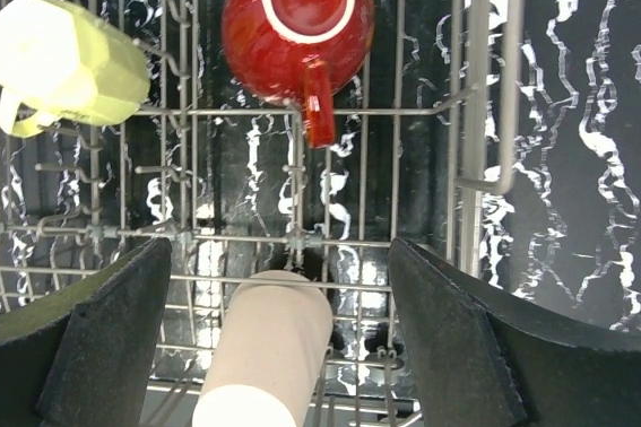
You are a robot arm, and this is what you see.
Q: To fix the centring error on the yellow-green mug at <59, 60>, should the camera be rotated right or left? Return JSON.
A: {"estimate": "left"}
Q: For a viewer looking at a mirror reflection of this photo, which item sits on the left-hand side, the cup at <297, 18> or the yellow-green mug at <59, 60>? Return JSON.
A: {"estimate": "the cup"}
